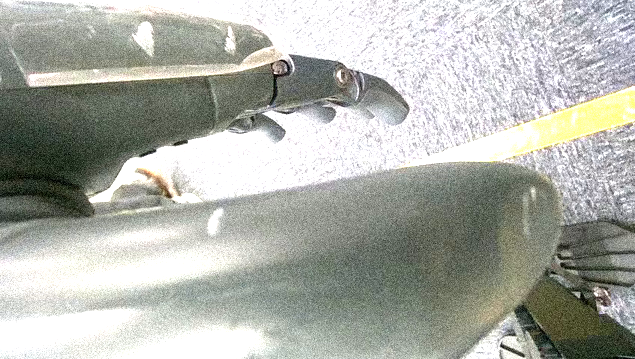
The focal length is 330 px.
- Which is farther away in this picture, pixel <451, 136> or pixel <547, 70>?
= pixel <451, 136>
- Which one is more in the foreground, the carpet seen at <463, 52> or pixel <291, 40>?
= carpet seen at <463, 52>
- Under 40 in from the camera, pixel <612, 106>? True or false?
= true
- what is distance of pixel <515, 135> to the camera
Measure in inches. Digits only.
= 22.4
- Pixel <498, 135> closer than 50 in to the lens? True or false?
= true
